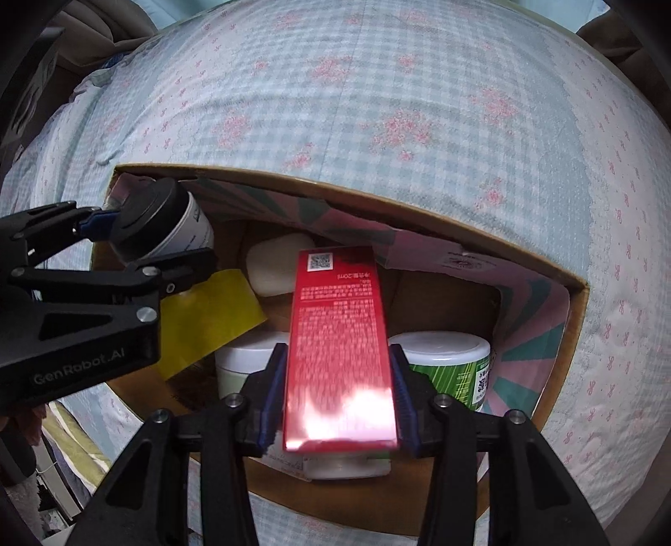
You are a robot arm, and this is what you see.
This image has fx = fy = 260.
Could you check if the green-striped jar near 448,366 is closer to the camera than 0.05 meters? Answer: No.
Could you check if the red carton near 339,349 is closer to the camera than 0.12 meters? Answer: Yes.
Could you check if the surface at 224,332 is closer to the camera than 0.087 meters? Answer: No.
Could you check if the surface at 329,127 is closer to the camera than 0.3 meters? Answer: Yes.
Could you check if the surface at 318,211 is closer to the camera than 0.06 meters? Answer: No.
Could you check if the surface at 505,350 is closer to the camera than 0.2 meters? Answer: Yes.
